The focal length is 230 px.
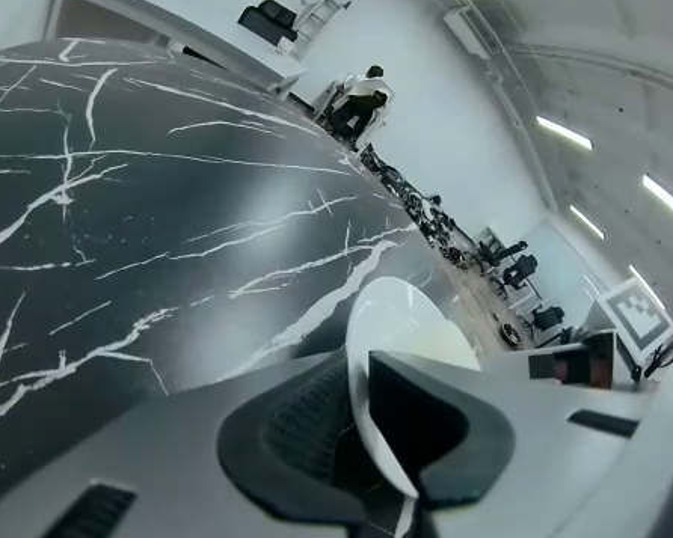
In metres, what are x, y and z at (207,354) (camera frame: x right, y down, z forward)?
(-0.069, 0.047, 0.112)

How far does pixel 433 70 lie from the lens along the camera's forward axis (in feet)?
9.73

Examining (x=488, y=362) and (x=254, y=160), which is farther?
(x=254, y=160)

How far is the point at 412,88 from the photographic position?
3.23m

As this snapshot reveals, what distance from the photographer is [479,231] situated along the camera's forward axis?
17.969 ft

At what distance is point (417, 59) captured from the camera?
2.86 meters

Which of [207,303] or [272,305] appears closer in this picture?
[207,303]

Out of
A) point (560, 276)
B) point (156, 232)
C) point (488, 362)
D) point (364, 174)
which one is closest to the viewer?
point (156, 232)

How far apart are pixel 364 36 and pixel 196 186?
14.854 feet

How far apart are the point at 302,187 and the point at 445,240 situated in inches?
151.54

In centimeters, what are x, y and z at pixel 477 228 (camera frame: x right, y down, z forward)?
(379.2, -104.6, 538.7)

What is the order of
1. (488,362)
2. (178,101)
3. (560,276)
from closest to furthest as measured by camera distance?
(488,362) < (178,101) < (560,276)

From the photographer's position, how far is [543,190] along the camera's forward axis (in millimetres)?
4538

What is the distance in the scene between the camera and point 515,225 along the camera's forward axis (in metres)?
5.35

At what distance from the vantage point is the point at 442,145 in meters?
3.97

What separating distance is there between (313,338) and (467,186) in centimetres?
570.4

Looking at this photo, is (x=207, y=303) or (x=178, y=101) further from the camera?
(x=178, y=101)

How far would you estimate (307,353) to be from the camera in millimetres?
151

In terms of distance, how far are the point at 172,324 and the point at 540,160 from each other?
6.36 meters

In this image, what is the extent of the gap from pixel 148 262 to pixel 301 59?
4.47m

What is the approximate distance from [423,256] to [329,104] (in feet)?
9.16

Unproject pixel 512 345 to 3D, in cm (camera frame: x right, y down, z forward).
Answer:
(258.2, 122.3, 279.6)

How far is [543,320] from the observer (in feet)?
13.36
